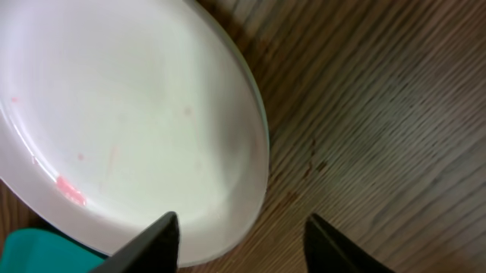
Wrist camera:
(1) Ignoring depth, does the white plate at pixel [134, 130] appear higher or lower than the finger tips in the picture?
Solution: Higher
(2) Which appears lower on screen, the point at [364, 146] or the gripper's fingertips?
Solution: The gripper's fingertips
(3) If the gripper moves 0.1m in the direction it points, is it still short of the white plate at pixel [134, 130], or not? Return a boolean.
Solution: False
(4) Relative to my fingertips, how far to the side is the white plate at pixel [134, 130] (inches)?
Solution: Left by 2.6in
